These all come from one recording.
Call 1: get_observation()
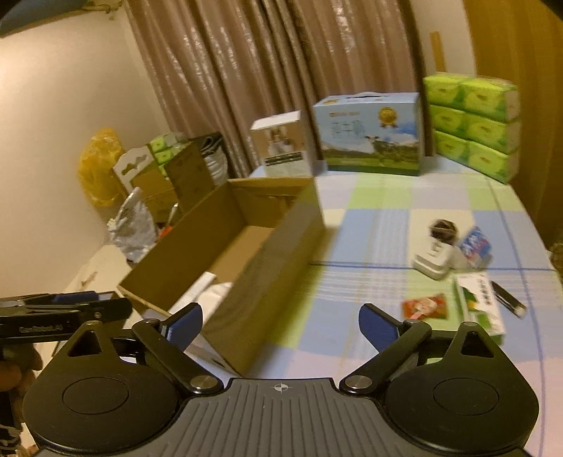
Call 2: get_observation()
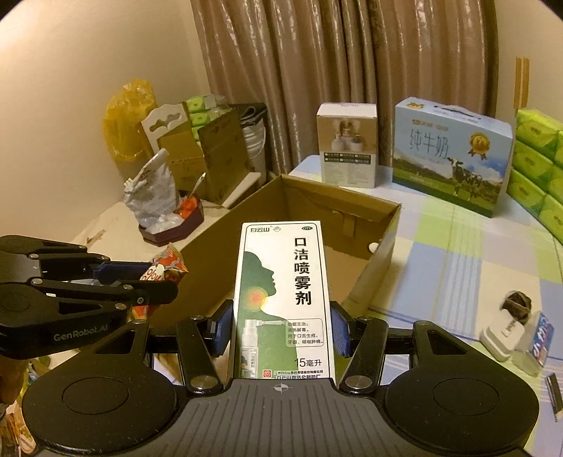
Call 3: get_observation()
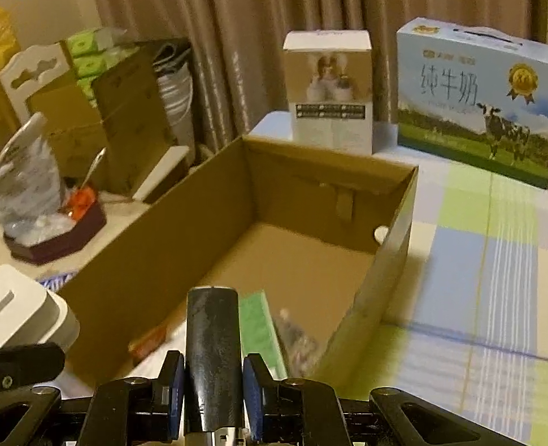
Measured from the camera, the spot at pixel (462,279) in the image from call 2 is 372 mm away.
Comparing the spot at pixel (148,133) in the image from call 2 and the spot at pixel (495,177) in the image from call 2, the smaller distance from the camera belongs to the spot at pixel (495,177) in the image from call 2.
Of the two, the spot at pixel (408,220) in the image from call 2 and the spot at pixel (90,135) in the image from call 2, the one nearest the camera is the spot at pixel (408,220) in the image from call 2.
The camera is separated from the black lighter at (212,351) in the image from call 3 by 125 mm.
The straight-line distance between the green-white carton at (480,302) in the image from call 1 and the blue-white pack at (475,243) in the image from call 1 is 106 mm.
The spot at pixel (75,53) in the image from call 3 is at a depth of 1303 mm.
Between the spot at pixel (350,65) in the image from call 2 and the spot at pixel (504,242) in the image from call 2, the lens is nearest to the spot at pixel (504,242) in the image from call 2.
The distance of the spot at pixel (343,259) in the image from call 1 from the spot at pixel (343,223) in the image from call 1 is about 110 mm.
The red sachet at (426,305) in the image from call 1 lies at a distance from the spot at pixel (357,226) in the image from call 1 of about 242 mm.
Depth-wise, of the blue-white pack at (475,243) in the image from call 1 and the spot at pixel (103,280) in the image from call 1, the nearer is the blue-white pack at (475,243) in the image from call 1.
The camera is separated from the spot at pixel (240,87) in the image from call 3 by 1702 mm.
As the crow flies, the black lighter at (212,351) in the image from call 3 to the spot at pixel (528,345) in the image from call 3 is 391 mm.
